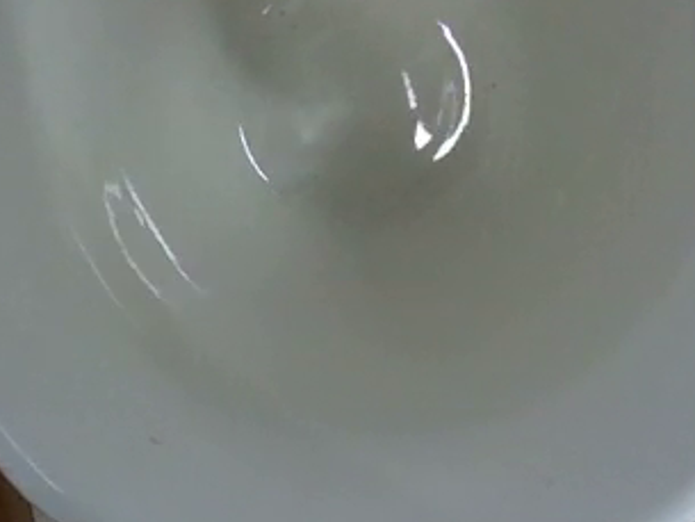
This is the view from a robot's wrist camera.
I want to know how far the spot at <584, 395> is from the camera. No need to be exact. Say it as you would aloud.
Eighty-nine millimetres
Please estimate how far the spot at <87, 420> lies from the spot at <99, 251>. No need to be exact. Say it as you would aloud.
Sixteen millimetres
What is the distance between the spot at <279, 491> and the spot at <238, 320>, measured point to point? No need to be exact. Say it as you would aloud.
Twenty-one millimetres
Can you measure the spot at <290, 468> to the spot at <151, 197>? No need to be exact. Say it as you would aloud.
Thirty-two millimetres
Along the viewing direction, how far away is the spot at <238, 320>? No need to be exact. Say it as you would aloud.
One hundred two millimetres
What distance separates the spot at <99, 251> from the camera? No need to be exact. Say it as you would aloud.
Ninety-two millimetres
